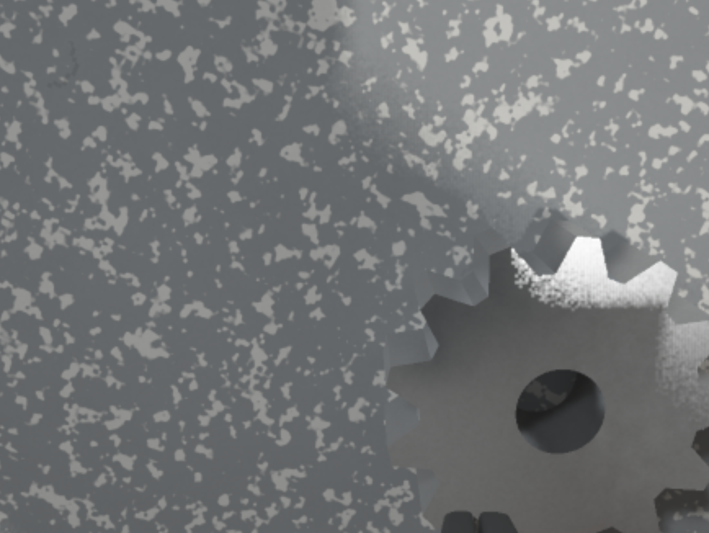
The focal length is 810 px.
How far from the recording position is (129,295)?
0.451ft

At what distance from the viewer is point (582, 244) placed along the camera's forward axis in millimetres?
117

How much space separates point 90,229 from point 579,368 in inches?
3.19

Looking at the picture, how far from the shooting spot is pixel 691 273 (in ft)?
0.45

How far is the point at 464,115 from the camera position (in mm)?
131

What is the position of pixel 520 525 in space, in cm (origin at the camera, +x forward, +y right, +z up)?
(12.7, 2.6, -4.1)

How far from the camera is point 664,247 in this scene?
13.5cm

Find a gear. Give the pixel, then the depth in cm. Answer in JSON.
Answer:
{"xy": [570, 442], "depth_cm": 12.7}

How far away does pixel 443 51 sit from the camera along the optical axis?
0.13 metres

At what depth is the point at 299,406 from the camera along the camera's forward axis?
141 mm

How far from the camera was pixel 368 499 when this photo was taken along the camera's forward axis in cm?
14.5

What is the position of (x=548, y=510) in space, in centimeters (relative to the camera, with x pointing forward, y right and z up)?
(12.6, 3.1, -3.9)
